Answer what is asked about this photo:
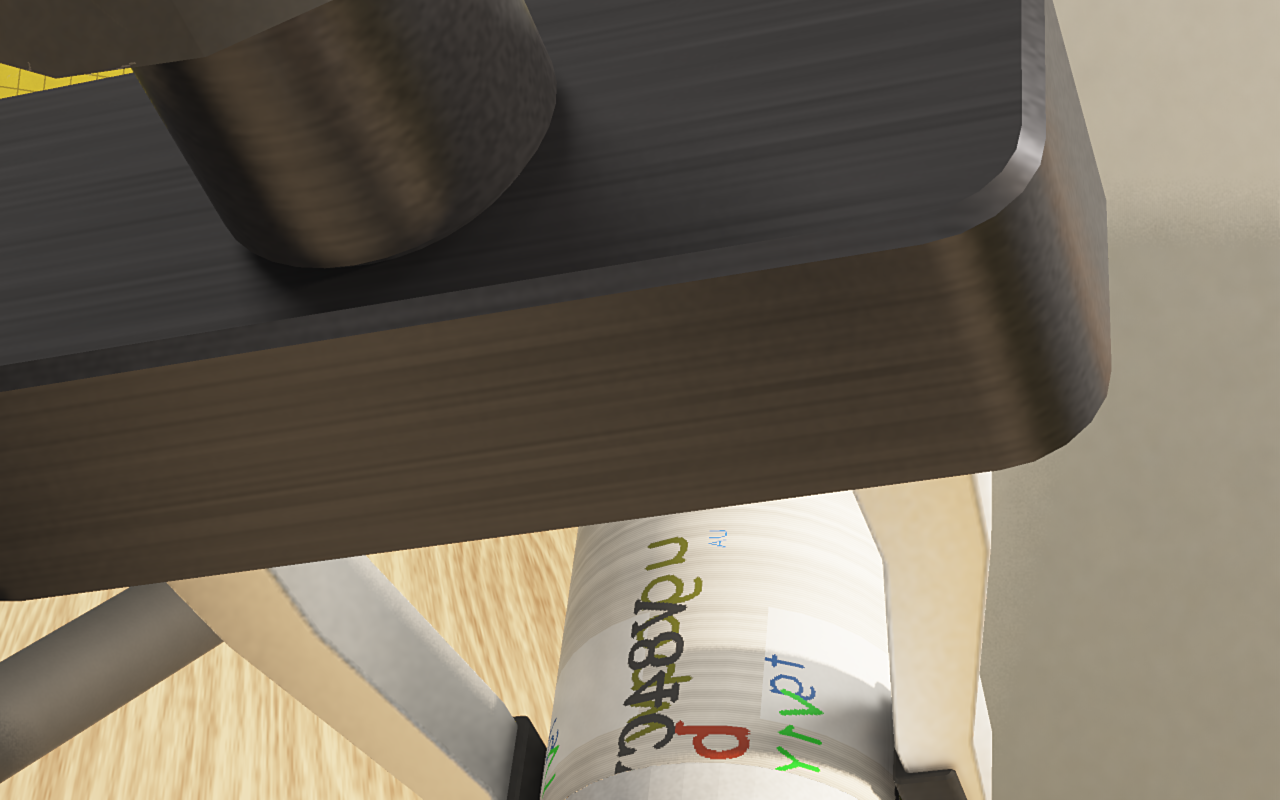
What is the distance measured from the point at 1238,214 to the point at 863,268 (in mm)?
2291

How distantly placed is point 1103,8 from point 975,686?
227.5 cm

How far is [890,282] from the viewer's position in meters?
0.287

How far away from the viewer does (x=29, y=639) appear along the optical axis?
891 mm

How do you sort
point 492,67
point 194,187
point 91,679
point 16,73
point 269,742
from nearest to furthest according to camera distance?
point 492,67 < point 194,187 < point 91,679 < point 269,742 < point 16,73

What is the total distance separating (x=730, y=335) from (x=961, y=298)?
2.6cm

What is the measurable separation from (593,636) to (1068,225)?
0.465ft

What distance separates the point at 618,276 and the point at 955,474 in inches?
1.90

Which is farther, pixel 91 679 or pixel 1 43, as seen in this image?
pixel 91 679

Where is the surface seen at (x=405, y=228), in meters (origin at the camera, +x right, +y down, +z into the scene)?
(-0.026, -0.019, 0.299)

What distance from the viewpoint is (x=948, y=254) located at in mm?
284

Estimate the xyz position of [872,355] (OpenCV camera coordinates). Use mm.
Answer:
(26, -5, 296)

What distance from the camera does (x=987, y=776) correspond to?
1.306ft

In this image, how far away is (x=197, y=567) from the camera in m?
0.338

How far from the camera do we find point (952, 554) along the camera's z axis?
349 millimetres

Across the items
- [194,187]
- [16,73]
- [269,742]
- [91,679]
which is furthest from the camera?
[16,73]

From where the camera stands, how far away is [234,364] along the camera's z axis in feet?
1.009

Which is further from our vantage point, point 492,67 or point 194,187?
point 194,187

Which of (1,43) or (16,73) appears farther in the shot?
(16,73)

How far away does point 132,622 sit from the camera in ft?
1.925

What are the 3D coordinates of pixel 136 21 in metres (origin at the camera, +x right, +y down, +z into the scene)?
(-0.049, -0.036, 0.257)

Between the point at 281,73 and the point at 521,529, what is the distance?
0.071m

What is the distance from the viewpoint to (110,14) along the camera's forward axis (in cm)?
25.7
